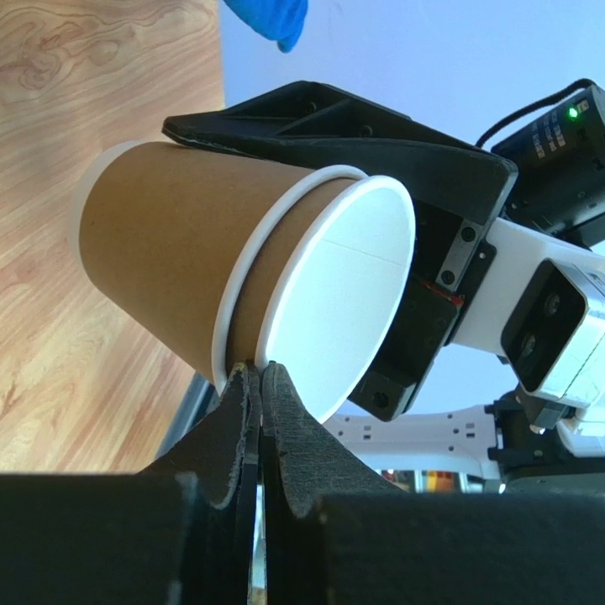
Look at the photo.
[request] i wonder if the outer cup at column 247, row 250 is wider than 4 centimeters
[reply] yes
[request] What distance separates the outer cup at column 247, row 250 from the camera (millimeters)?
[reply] 143 millimeters
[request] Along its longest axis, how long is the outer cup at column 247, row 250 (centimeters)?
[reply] 12.3 centimeters
